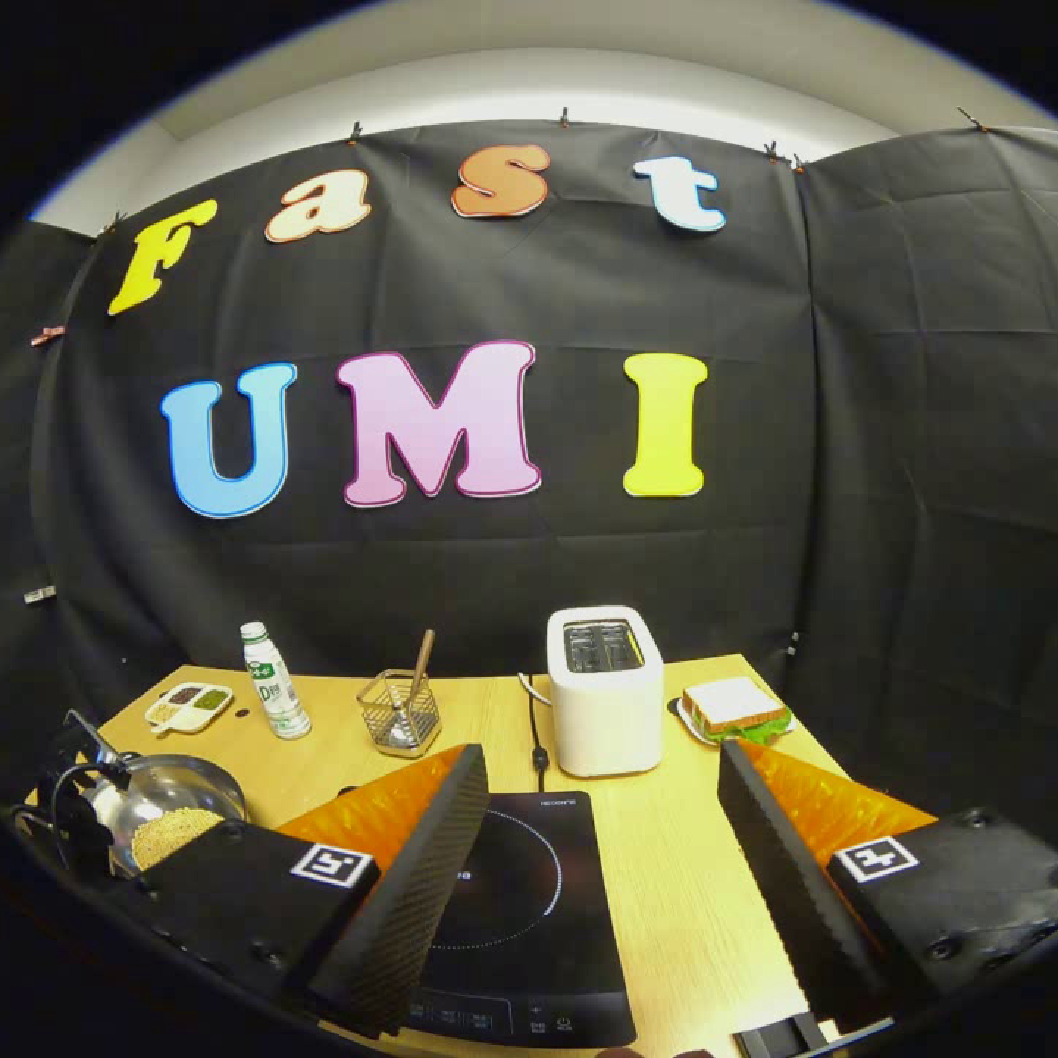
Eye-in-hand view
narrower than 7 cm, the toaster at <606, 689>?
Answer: No.
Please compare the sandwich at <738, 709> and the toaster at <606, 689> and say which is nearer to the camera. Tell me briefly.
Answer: The toaster is closest.
